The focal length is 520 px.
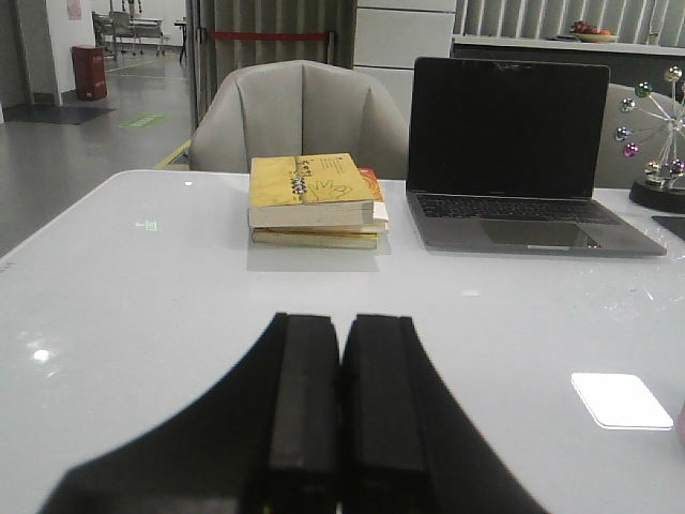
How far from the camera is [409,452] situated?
0.237ft

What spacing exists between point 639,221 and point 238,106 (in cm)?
76.6

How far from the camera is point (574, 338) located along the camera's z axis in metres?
0.478

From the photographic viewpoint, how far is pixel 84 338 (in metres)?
0.440

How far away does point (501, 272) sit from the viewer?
0.597 m

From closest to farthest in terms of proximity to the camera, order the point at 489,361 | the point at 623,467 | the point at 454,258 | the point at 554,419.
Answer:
the point at 623,467, the point at 554,419, the point at 489,361, the point at 454,258

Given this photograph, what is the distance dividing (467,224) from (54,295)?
0.491 meters

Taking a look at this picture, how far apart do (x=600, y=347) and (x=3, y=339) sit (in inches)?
19.94

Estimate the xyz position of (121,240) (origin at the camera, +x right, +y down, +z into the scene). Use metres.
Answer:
(-0.264, 0.009, 0.628)

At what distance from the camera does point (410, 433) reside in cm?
7.7

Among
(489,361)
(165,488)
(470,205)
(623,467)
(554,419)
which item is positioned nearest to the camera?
(165,488)

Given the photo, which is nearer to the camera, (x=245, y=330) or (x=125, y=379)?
(x=125, y=379)

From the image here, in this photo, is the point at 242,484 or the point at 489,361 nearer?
the point at 242,484

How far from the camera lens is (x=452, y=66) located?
780 millimetres

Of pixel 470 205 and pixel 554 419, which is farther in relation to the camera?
pixel 470 205

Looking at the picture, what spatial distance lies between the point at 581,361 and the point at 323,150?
0.817 metres

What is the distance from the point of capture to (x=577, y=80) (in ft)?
2.609

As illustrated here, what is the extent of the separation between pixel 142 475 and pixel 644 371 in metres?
0.474

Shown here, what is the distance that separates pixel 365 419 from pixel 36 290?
522 mm

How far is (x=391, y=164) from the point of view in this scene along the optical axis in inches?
43.61

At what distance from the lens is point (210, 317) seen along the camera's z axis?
479 mm

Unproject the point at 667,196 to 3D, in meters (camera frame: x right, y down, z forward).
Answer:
(0.508, -0.057, 0.831)

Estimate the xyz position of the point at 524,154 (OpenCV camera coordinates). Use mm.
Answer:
(282, -122, 819)
